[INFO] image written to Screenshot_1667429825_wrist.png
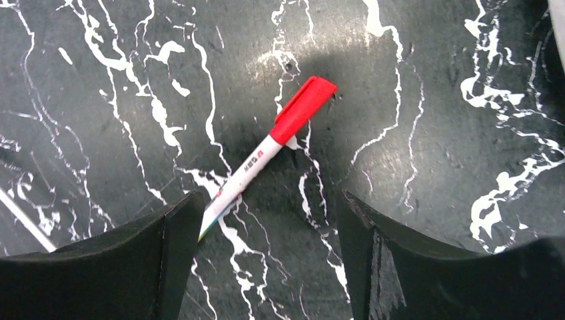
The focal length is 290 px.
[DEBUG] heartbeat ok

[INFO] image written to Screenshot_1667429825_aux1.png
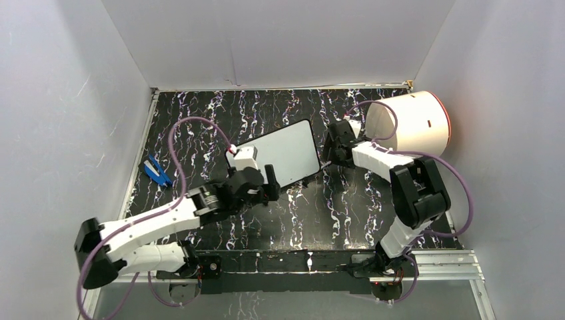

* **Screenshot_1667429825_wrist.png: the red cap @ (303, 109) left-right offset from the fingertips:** Right: 2 cm
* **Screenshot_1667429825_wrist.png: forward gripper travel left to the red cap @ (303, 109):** 3 cm
